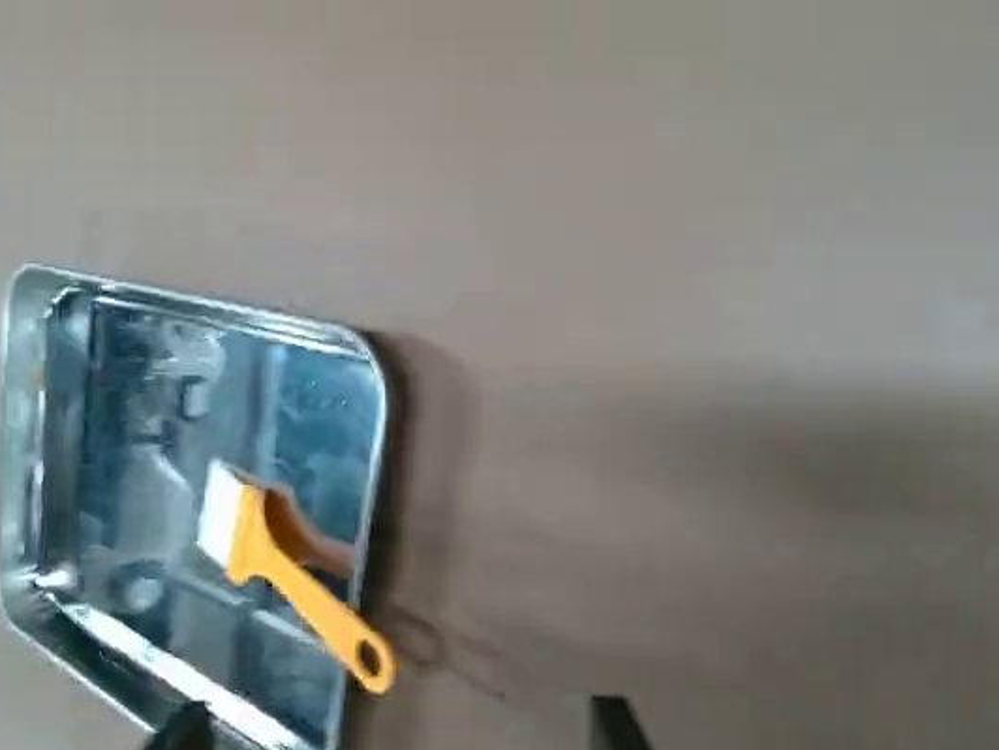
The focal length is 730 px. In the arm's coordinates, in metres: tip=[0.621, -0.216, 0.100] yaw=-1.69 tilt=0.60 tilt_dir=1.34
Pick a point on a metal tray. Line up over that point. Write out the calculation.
Metal tray: at (134, 384)
Going straight down, the gripper lands at: (594, 605)
Offset right in the picture: about -0.246 m
Offset up in the picture: about 0.078 m
Picture right, in the arm's axes = (cos(yaw), sin(yaw)) = (cos(-1.69), sin(-1.69)) = (-0.119, -0.993)
Picture up, in the arm's axes = (-sin(yaw), cos(yaw)) = (0.993, -0.119)
Move = offset right * picture right + offset up * picture up = -0.246 * (-0.119, -0.993) + 0.078 * (0.993, -0.119) = (0.107, 0.235) m
New position = tip + move = (0.621, -0.216) + (0.107, 0.235) = (0.728, 0.019) m
Length of the move = sqrt(0.107^2 + 0.235^2) = 0.258 m
Lined up to begin with (within 0.02 m)? 0.258 >= 0.02, so no
